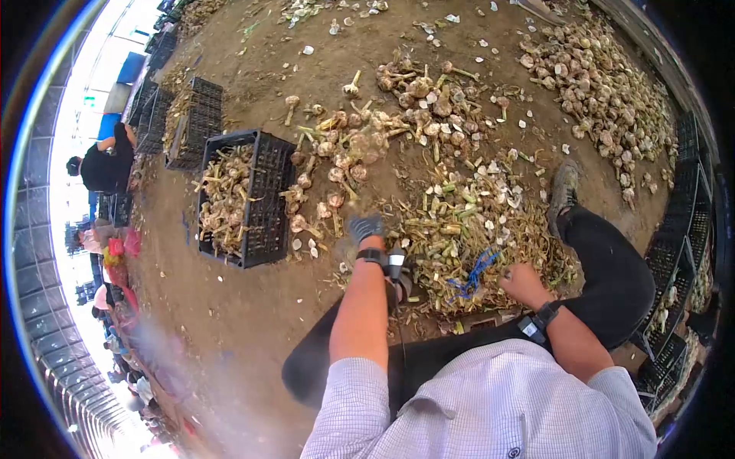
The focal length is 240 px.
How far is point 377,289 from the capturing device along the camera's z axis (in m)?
0.433

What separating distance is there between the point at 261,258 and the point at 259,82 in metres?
0.765

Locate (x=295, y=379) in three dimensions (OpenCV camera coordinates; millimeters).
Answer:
(-137, 259, 360)

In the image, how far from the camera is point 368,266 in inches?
17.98

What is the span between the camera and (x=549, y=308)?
333mm

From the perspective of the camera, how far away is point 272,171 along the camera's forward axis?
2.276 feet

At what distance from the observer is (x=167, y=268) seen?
1105 millimetres

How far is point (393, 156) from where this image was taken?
2.242ft

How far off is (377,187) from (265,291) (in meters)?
0.624

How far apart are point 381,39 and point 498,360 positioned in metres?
1.020

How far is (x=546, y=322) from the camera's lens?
331mm

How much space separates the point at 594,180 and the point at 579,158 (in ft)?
0.317

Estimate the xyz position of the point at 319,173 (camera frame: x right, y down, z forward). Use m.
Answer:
(-0.168, -0.214, 0.748)

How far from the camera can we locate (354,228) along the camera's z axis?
0.557 metres

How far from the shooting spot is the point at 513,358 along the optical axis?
11.00 inches

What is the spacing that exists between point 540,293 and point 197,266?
140.3cm

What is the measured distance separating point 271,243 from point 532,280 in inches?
30.17

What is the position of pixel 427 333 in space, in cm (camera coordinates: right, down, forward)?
(19.1, 31.9, 72.3)
